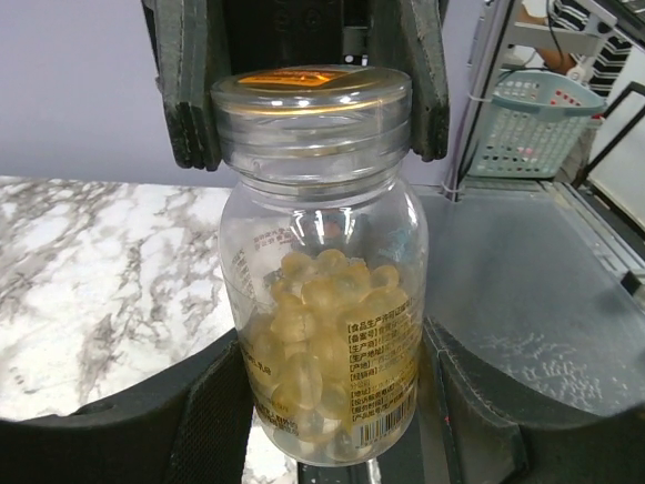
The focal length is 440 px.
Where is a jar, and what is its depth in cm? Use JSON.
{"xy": [324, 224], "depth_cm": 8.9}
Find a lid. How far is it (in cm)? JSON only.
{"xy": [296, 124], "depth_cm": 7.6}
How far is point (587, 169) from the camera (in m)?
1.65
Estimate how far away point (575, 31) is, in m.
0.68
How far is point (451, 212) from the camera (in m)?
0.77
